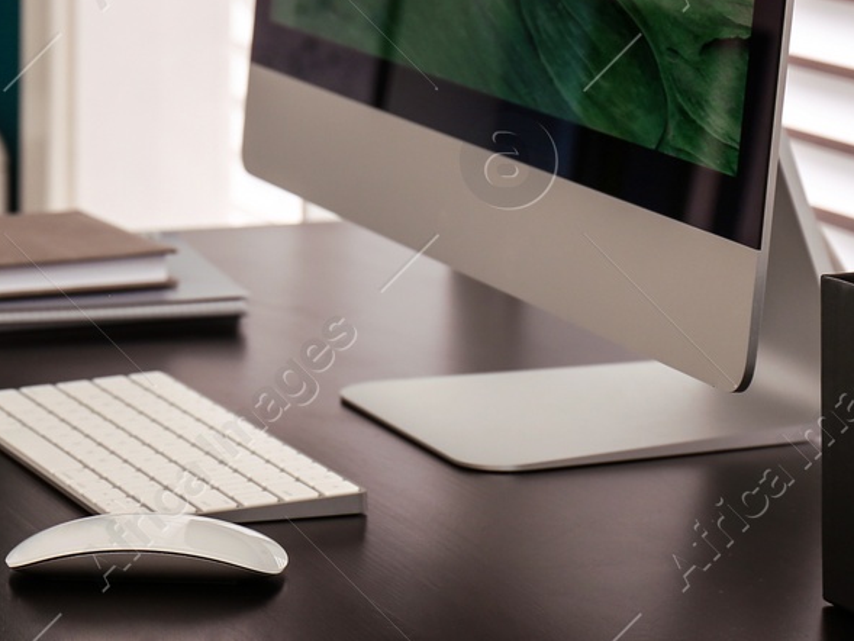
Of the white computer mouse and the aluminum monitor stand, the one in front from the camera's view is the white computer mouse.
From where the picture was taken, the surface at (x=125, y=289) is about 1.8 m away.
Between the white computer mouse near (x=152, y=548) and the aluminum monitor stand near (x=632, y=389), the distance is 0.3 m.
